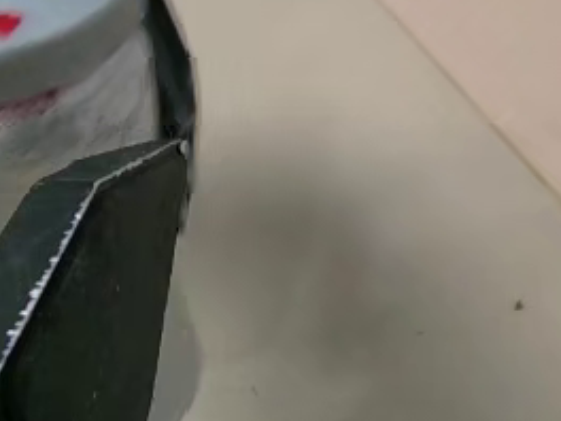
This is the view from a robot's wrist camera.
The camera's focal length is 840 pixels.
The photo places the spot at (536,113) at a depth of 427 mm.
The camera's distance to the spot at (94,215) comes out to 76 mm.
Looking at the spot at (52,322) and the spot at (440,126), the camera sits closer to the spot at (52,322).
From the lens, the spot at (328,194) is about 386 mm away.
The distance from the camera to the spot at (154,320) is 93 mm.
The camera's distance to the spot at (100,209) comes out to 77 mm.
